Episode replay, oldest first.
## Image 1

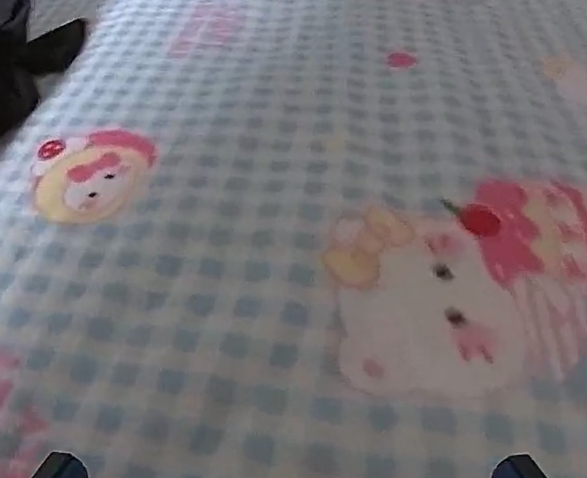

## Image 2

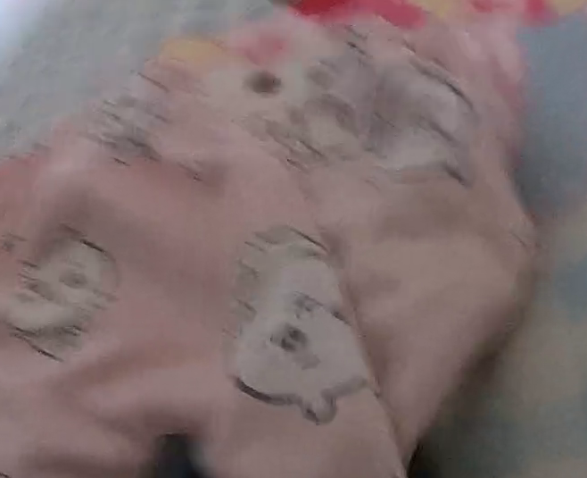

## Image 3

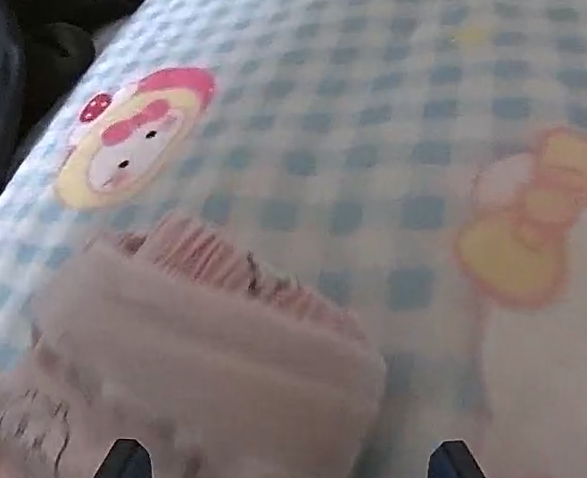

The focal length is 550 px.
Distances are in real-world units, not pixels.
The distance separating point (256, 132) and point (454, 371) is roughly 0.143 meters.
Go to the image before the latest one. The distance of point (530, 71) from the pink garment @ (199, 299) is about 0.121 meters.
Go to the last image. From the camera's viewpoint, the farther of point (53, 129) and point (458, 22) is point (53, 129).
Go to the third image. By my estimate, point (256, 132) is 0.238 meters from the camera.
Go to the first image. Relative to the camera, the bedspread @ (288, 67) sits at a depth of 0.522 meters.
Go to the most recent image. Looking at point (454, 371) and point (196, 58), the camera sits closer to point (454, 371).
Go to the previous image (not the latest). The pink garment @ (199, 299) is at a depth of 0.128 meters.
